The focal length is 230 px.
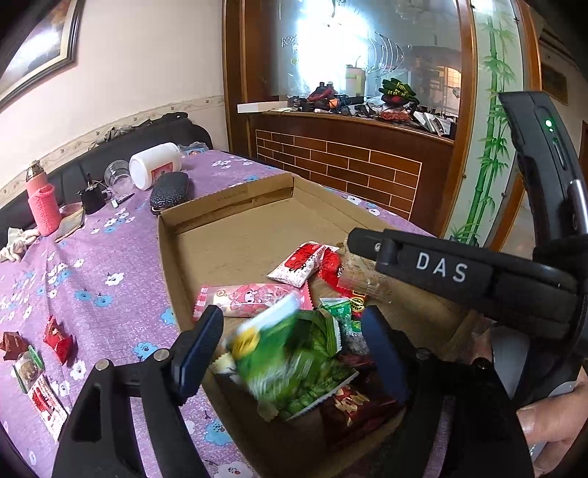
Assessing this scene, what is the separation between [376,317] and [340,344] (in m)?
0.050

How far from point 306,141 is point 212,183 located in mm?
716

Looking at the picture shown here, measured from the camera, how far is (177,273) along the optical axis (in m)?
0.204

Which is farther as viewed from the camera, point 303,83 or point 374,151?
point 303,83

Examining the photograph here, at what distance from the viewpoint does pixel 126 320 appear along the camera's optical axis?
0.164 metres

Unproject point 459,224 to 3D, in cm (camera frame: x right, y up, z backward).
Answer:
(72.9, 10.2, -78.3)

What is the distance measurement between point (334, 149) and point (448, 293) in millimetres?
938

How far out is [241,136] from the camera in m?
1.463

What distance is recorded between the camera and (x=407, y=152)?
0.689 m

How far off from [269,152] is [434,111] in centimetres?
90.4

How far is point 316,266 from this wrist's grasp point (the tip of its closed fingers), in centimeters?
7.5

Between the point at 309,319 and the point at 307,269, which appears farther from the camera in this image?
the point at 307,269

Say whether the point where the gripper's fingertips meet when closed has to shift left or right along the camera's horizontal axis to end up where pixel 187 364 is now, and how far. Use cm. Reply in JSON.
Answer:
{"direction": "left", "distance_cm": 3.8}

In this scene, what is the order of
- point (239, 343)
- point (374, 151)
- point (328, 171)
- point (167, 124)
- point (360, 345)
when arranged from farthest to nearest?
point (167, 124), point (328, 171), point (374, 151), point (360, 345), point (239, 343)

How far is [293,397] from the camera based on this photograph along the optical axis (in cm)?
10.1

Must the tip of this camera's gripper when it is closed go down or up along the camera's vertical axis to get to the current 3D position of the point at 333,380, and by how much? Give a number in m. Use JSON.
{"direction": "down", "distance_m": 0.039}

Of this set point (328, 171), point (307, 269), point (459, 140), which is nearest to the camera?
point (307, 269)

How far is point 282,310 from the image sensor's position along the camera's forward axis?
0.127 metres

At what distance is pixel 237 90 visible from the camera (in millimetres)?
1290

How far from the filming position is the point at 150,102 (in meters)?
1.130

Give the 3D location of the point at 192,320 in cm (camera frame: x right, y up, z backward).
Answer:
(-7.9, -5.8, -16.1)

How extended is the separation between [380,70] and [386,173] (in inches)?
19.26

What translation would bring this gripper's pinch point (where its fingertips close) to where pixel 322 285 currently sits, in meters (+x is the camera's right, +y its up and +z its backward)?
(0.028, 0.001, -0.070)

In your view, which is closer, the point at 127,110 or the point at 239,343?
the point at 239,343

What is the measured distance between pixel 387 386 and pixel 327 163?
0.975 metres

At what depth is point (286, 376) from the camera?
10.3cm

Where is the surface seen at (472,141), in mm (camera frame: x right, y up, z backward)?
(680, 402, -578)
